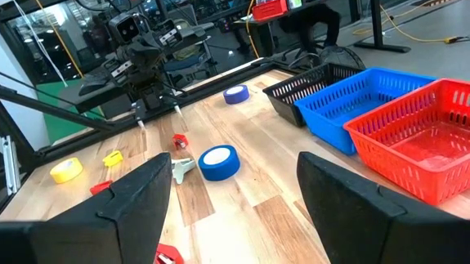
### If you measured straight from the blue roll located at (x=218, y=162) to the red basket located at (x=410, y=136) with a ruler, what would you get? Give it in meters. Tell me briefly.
Close to 0.255 m.

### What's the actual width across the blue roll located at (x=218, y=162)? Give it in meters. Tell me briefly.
The blue roll located at (x=218, y=162): about 0.059 m.

